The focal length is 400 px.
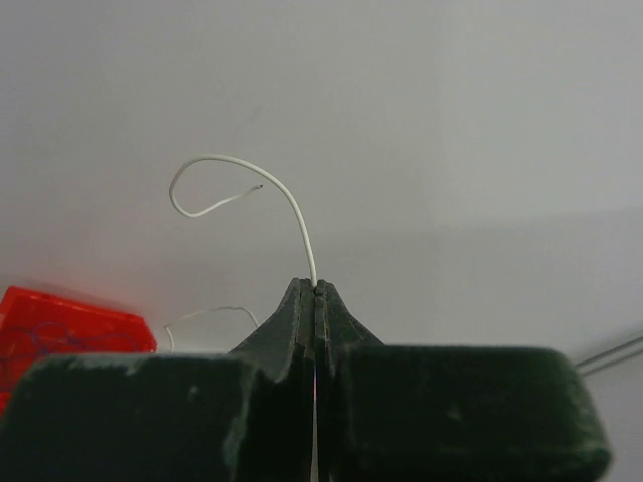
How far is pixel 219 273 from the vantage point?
1.527 ft

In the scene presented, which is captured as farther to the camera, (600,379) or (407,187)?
(600,379)

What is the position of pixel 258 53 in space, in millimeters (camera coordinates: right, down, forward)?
(-48, -142, 295)

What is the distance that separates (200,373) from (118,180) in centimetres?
37.5

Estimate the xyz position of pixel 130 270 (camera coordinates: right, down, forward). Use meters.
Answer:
(-0.217, 0.031, 0.443)

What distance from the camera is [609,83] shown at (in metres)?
0.350

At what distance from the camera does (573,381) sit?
33 millimetres

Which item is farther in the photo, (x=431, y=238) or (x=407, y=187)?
(x=431, y=238)

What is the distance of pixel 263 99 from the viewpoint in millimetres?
321

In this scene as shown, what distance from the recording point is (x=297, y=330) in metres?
0.095

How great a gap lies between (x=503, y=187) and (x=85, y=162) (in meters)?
0.410

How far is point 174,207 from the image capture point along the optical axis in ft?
1.272

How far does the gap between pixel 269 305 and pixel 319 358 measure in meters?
0.452

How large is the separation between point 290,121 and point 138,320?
318 mm

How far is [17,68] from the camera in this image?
280 mm

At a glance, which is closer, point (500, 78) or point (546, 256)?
point (500, 78)

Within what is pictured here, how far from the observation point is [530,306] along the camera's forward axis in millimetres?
613
